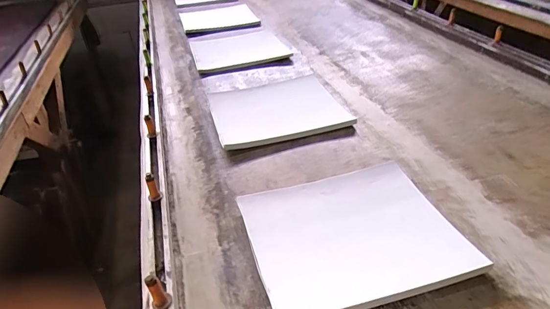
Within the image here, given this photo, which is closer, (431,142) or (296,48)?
(431,142)

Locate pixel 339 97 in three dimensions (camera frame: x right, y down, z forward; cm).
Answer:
(15.1, -13.4, 89.6)

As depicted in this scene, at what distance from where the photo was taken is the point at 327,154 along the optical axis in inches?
27.83

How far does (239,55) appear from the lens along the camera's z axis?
3.692 feet

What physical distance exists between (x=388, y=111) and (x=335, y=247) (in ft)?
1.379

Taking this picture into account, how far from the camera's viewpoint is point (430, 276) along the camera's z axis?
0.457 meters

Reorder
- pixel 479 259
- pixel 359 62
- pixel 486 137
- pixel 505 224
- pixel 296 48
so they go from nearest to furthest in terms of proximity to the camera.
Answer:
pixel 479 259
pixel 505 224
pixel 486 137
pixel 359 62
pixel 296 48

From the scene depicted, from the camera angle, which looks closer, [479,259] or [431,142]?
[479,259]

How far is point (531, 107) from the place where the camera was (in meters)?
0.806

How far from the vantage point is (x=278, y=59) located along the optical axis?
108.0 cm

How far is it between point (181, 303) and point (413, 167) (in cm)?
43.1

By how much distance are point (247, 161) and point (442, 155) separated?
13.79 inches

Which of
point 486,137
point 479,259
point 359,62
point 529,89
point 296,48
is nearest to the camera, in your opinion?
point 479,259

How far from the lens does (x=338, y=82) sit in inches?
38.26

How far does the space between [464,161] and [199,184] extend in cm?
45.6

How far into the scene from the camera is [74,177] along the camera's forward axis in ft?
5.002

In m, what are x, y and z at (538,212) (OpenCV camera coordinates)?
(0.381, 0.085, 0.558)

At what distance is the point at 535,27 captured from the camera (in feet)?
4.273

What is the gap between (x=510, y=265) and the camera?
1.589ft

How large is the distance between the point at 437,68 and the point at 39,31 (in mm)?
1406

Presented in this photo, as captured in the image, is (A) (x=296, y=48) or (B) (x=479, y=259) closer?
(B) (x=479, y=259)

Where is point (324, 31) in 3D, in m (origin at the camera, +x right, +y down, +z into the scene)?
(0.169, -0.422, 1.324)

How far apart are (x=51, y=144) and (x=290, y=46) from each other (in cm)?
83.5
